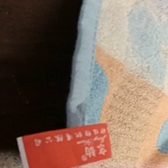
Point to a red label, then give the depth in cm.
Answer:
(64, 147), 8.1 cm

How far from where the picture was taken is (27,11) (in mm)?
109

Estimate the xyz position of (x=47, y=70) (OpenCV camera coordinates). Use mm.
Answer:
(-20, -7, 121)

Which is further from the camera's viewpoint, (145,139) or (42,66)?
(145,139)

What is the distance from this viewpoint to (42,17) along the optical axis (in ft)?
0.376

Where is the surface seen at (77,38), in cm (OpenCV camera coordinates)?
(-0.4, -2.5, 12.6)

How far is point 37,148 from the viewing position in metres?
0.077

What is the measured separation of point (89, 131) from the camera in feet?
0.285

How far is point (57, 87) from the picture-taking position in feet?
0.418

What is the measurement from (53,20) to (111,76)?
0.052m

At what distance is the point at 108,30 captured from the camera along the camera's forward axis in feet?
0.453

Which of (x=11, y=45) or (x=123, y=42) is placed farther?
(x=123, y=42)

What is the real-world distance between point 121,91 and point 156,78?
4.0 centimetres

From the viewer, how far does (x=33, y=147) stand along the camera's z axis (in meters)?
0.076

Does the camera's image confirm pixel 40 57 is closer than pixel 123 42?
Yes

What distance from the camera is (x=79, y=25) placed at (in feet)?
0.411

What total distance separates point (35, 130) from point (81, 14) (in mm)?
70
